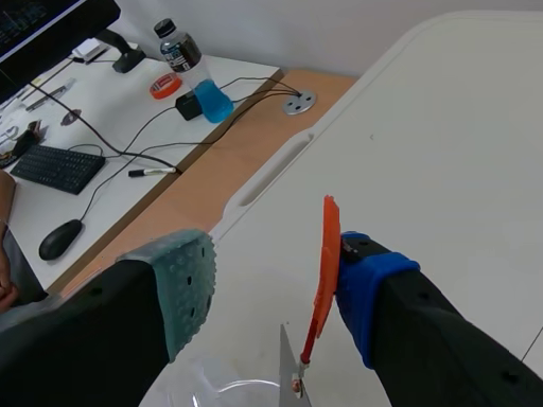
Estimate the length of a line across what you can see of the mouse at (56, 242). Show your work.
Physical size ≈ 10.0 cm
Endpoints: (43, 258), (76, 219)
Apparent size = √((76 − 43)² + (258 − 219)²) = 51 px
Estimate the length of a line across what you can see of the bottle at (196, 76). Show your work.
Physical size ≈ 22.3 cm
Endpoints: (162, 22), (224, 119)
Apparent size = √((224 − 162)² + (119 − 22)²) = 115 px
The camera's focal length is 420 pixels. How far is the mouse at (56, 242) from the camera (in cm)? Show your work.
Depth = focal length × physical size / apparent size = 420 × 10.0 / 51 = 82.4 cm
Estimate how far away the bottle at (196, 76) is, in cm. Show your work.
Depth = focal length × physical size / apparent size = 420 × 22.3 / 115 = 81.4 cm
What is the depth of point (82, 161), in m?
1.03
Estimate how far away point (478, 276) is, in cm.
27.1
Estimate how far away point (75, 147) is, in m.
1.13
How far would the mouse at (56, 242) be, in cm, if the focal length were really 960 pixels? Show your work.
Depth = focal length × physical size / apparent size = 960 × 10.0 / 51 = 188.2 cm
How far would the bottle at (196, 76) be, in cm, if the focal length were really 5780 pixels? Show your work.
Depth = focal length × physical size / apparent size = 5780 × 22.3 / 115 = 1120.8 cm
